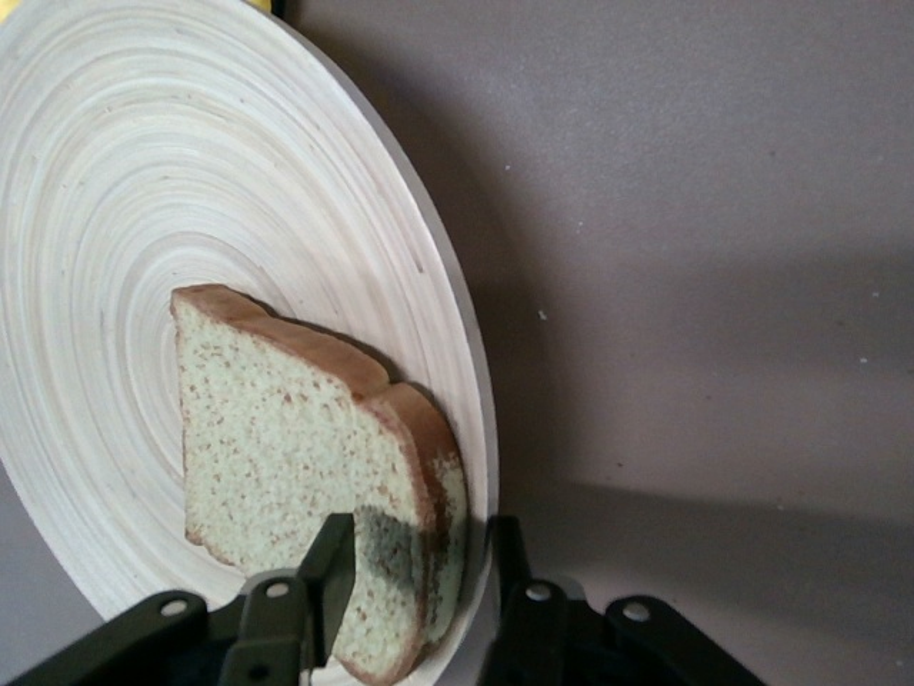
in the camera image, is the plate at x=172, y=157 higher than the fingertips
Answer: Yes.
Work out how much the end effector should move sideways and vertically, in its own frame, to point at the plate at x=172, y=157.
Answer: Left by 10.4 centimetres and up by 12.7 centimetres.
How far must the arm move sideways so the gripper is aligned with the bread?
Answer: Left by 4.0 centimetres.
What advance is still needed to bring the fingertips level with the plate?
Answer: About 7.1 centimetres.
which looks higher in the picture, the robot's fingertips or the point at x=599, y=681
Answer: The robot's fingertips.
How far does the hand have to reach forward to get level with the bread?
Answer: About 1.5 centimetres.
